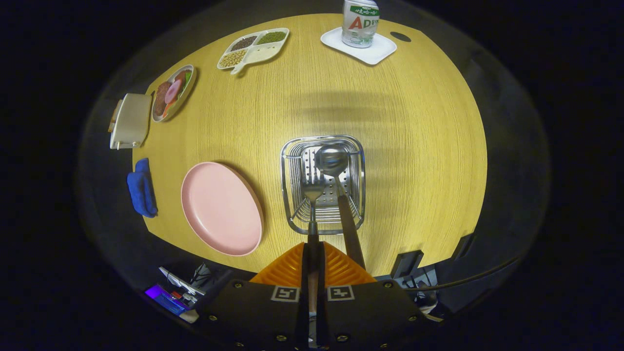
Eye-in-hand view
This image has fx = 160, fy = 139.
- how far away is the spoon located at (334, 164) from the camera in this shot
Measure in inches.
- 9.2 in
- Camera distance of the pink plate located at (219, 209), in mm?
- 281 mm
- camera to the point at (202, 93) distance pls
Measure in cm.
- 25.2 cm
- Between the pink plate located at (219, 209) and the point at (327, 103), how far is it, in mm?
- 310 mm
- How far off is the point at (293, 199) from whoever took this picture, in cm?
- 26.7 cm
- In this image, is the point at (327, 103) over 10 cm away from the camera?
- yes
